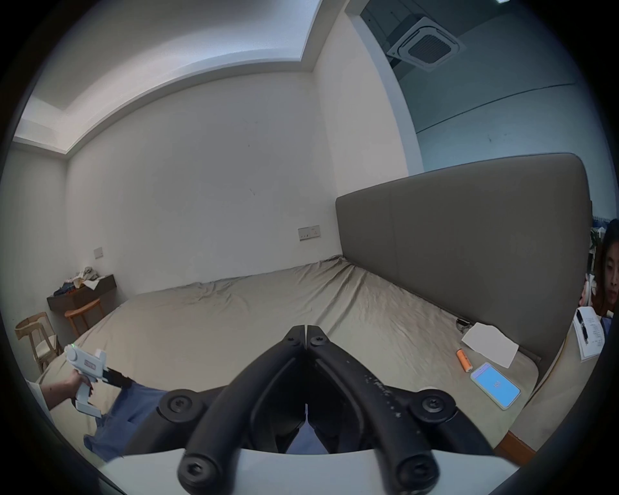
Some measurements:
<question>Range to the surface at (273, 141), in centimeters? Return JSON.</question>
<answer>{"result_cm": 132.3}</answer>
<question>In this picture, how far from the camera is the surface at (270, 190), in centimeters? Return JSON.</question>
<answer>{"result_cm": 137.7}</answer>
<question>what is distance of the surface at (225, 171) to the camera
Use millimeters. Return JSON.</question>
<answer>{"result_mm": 1274}</answer>
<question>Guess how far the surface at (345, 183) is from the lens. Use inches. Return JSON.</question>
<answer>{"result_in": 52.2}</answer>
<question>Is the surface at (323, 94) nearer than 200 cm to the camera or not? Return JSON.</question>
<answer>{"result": true}</answer>
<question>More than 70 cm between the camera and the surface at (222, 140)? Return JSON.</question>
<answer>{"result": true}</answer>
